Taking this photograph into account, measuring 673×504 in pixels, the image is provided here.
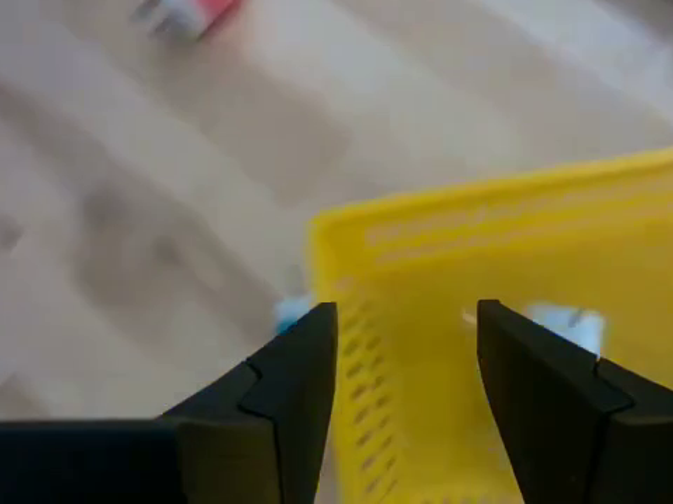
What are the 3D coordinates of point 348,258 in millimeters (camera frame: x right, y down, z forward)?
(5, 2, 167)

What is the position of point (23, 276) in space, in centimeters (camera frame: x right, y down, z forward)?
(-14.6, 1.1, 22.4)

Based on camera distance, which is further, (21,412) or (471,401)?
(21,412)

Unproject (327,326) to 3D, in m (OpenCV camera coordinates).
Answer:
(-0.002, 0.015, 0.093)

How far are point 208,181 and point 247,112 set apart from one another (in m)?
0.037

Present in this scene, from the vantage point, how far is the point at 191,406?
0.209ft

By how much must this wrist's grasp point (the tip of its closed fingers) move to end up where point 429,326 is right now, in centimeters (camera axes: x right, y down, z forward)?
(1.8, 1.3, 7.5)

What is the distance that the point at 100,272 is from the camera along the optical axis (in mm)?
217

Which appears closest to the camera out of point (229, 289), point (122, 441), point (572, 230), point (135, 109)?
point (122, 441)

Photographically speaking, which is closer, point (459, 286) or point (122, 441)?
point (122, 441)

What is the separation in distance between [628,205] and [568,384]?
124 mm

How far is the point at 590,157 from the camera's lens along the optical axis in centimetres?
18.4

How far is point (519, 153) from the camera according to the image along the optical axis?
7.47 inches

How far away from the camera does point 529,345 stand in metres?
0.077

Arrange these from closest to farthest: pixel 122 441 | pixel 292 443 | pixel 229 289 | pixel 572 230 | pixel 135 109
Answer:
pixel 122 441 < pixel 292 443 < pixel 572 230 < pixel 229 289 < pixel 135 109

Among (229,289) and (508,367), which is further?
(229,289)

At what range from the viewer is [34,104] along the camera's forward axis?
9.53 inches

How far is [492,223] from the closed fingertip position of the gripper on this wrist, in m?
0.069

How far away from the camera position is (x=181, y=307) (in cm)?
20.7

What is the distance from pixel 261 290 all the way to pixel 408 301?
0.209 ft

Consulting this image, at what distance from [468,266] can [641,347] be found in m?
0.072

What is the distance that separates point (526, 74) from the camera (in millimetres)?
196

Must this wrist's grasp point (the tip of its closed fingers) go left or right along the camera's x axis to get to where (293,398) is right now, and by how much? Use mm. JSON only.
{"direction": "left", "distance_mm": 26}

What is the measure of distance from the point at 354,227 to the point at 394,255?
0.037 meters

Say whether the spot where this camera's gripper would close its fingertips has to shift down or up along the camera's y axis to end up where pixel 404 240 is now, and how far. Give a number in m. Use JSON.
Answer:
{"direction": "up", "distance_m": 0.022}

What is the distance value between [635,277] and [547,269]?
0.034 m

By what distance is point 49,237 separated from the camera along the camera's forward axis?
0.226 meters
